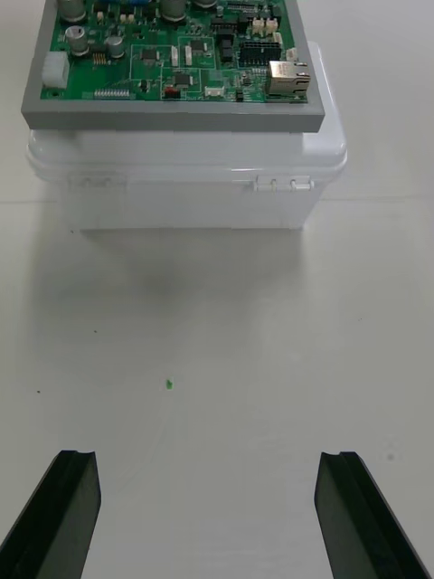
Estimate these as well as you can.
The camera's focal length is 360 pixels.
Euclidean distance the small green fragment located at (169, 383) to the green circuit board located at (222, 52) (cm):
26
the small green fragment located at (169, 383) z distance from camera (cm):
31
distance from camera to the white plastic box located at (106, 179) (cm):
27
